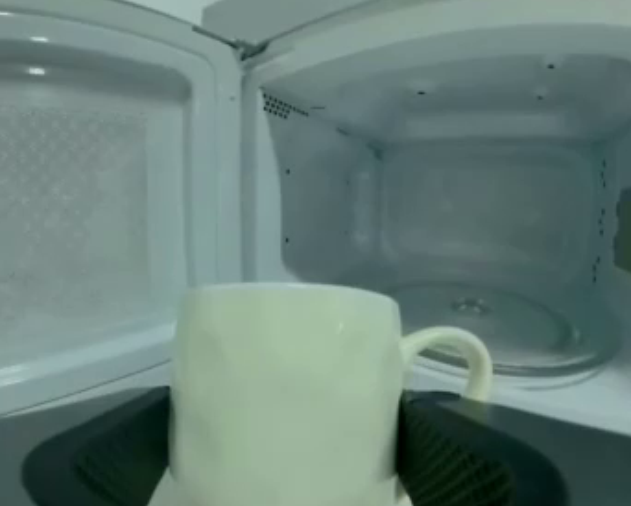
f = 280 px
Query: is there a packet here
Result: No
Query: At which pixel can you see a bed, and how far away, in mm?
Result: I can't answer that: there isn't a bed in the photo.
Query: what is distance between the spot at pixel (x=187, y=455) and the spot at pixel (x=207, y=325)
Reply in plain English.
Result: Between the spot at pixel (x=187, y=455) and the spot at pixel (x=207, y=325), the distance is 41 millimeters.
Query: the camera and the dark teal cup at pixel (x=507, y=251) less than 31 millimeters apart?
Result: No dark teal cup in view, so I can't say.
